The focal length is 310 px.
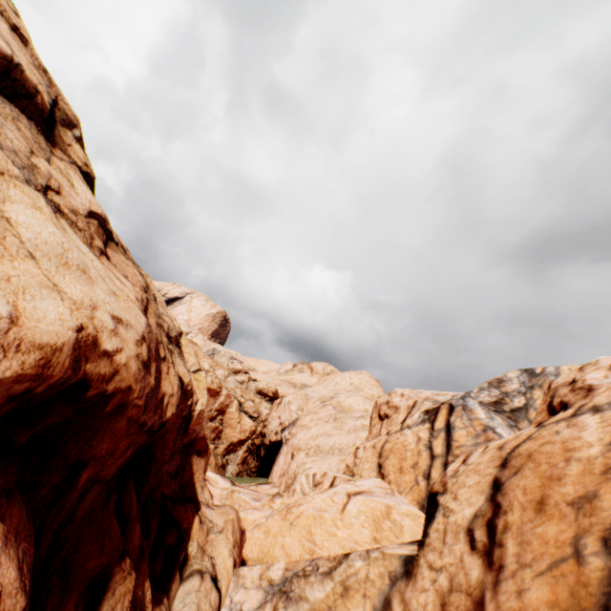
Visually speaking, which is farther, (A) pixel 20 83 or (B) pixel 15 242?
(A) pixel 20 83

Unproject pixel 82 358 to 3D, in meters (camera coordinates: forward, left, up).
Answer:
(4.69, 3.42, -0.81)

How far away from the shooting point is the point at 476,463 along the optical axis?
9.71 m

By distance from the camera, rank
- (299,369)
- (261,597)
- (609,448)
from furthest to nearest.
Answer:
(299,369), (261,597), (609,448)

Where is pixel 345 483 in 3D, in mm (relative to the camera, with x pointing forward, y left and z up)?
(18516, -2401, -10791)

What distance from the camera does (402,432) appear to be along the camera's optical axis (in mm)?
19812

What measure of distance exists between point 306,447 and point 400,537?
12.0 m

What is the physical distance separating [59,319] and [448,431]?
59.0 feet

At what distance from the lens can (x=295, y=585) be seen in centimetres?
951

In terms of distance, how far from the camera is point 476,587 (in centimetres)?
650

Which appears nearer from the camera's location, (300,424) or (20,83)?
(20,83)

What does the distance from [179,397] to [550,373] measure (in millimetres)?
18811

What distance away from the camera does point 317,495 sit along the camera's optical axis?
17.2 m

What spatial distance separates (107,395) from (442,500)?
33.0ft

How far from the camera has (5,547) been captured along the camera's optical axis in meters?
3.58

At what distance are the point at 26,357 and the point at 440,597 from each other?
965 cm

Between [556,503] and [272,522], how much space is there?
47.4 ft

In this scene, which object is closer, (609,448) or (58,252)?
(58,252)

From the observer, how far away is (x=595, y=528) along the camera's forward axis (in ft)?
15.8

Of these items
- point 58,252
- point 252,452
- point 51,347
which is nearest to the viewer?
point 51,347

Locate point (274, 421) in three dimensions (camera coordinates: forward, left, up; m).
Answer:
(33.44, 3.40, -12.70)

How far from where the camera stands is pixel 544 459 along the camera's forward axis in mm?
7152

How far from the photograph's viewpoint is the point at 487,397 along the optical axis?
17.6 meters
